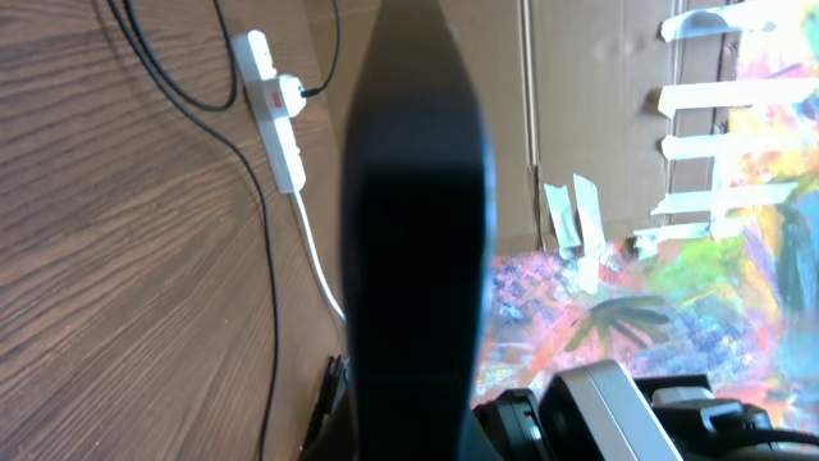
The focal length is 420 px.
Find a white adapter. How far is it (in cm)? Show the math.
Pixel: (274, 90)
Edges: (255, 29), (304, 180)
Apparent size = √((304 − 255)² + (180 − 29)²) = 159 px
Actual size ≈ 20.3 cm
Distance = focal length × actual size / apparent size = 420 × 20.3 / 159 = 53.6 cm
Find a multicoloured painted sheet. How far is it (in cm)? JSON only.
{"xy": [704, 309], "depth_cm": 112.6}
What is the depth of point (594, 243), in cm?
105.2
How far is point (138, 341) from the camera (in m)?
0.290
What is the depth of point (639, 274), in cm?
108.8
